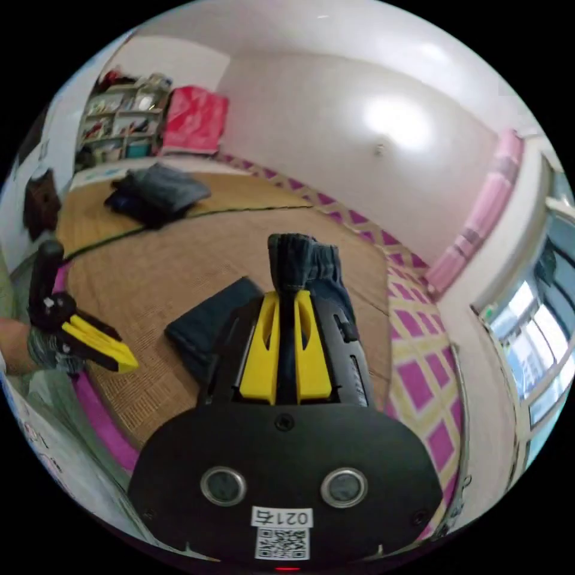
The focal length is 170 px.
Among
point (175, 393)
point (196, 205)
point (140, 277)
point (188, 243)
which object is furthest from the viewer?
point (196, 205)

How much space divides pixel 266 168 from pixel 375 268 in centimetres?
203.4

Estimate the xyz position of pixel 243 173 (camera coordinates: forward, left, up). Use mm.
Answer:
(2000, 663, 1660)

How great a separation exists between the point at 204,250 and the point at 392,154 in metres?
2.121

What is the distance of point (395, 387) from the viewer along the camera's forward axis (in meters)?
0.439

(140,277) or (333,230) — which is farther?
(333,230)

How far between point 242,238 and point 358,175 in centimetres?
172.7

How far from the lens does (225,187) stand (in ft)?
3.932

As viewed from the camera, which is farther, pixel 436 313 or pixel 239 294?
pixel 436 313

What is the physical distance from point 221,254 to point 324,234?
873 mm

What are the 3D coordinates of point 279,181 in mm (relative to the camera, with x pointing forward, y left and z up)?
(2024, 152, 1508)

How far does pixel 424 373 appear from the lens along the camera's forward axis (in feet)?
1.774

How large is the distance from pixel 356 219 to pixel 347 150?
85.6 cm

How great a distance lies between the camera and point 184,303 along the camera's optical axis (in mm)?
377

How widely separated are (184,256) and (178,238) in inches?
4.69

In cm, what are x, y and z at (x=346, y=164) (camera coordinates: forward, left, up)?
(158.7, -65.4, 148.8)

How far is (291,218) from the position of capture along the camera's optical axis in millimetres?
1182

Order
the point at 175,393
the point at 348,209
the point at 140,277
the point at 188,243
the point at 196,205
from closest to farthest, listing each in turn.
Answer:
the point at 175,393 < the point at 140,277 < the point at 188,243 < the point at 196,205 < the point at 348,209

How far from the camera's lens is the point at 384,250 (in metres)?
1.797

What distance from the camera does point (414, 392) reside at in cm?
44.6

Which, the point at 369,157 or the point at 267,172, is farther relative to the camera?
the point at 267,172

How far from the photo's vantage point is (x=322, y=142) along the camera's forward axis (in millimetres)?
1570

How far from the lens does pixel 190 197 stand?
0.585 m
